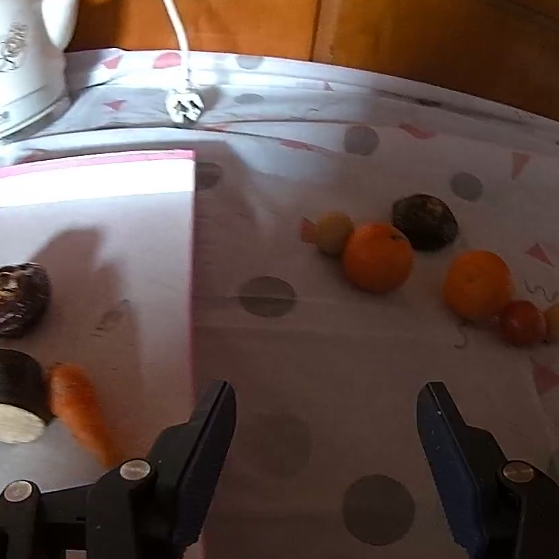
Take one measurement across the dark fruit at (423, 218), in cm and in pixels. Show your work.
Physical size: about 4.3 cm
Endpoints: (404, 198), (447, 245)
Size in pixels = sqrt((447 - 404)^2 + (245 - 198)^2) = 64 px
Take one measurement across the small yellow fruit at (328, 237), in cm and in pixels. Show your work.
Physical size: about 2.6 cm
Endpoints: (322, 252), (340, 212)
Size in pixels = sqrt((340 - 322)^2 + (252 - 212)^2) = 44 px
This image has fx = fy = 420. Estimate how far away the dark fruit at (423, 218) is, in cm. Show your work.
Distance from the camera = focal length * physical size / size in pixels = 420 * 4.3 / 64 = 28.2 cm
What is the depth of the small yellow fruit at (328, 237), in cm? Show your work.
Distance from the camera = focal length * physical size / size in pixels = 420 * 2.6 / 44 = 24.8 cm
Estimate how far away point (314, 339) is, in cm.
20.4
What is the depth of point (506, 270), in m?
0.226
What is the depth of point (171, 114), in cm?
33.3
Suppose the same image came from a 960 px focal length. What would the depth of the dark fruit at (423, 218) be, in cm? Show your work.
Distance from the camera = focal length * physical size / size in pixels = 960 * 4.3 / 64 = 64.5 cm
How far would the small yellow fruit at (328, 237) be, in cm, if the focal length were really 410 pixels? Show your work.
Distance from the camera = focal length * physical size / size in pixels = 410 * 2.6 / 44 = 24.2 cm
